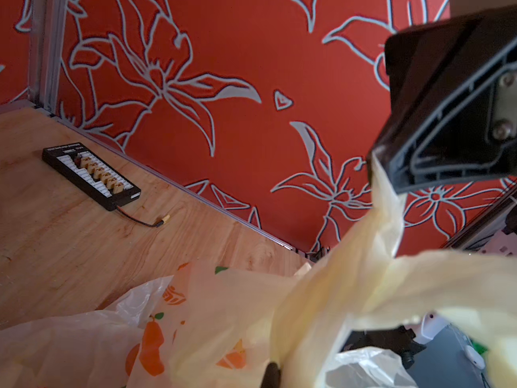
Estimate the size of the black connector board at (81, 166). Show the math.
True span ~ 15.1 cm
Endpoints: (55, 146), (128, 202)
Span in the image = sqrt((128 - 55)**2 + (202 - 146)**2) = 92 px
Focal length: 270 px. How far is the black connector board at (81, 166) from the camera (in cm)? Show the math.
Depth = focal length * true span / span in the image = 270 * 15.1 / 92 = 44.3 cm
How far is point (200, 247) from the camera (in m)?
0.510
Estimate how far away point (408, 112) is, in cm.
11.6
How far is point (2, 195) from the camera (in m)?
0.374
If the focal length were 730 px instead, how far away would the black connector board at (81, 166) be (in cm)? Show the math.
Depth = focal length * true span / span in the image = 730 * 15.1 / 92 = 119.8 cm
